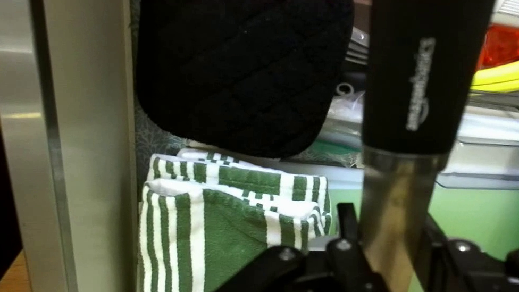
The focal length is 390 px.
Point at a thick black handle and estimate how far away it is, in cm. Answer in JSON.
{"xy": [429, 27], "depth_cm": 10.5}
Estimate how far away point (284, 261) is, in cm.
11.6
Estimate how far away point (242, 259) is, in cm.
35.4
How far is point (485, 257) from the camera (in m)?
0.122
